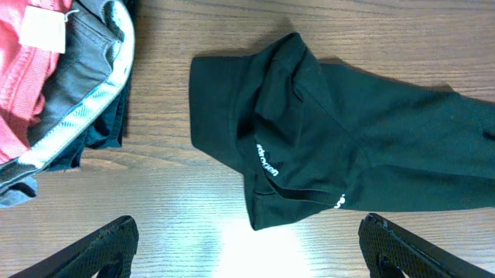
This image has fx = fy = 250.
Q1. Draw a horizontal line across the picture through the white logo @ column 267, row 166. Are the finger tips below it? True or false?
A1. True.

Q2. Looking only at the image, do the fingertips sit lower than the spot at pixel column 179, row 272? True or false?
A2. False.

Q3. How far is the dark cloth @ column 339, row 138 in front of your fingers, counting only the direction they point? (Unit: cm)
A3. Approx. 22.1 centimetres.

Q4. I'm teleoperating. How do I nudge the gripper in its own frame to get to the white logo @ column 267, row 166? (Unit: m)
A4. Right: 0.020 metres, down: 0.080 metres, forward: 0.170 metres.

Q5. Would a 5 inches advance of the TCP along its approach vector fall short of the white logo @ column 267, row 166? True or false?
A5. True.

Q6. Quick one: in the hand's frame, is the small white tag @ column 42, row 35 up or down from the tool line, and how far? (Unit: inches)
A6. Up: 2.3 inches.

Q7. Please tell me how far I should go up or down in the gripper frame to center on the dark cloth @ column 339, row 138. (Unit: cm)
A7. Down: 7.0 centimetres.

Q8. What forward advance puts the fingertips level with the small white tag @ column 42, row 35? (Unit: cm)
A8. Approx. 15.6 centimetres.

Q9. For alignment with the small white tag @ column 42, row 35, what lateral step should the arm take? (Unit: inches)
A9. Left: 6.9 inches.

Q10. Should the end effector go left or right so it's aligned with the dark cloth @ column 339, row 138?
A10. Right.

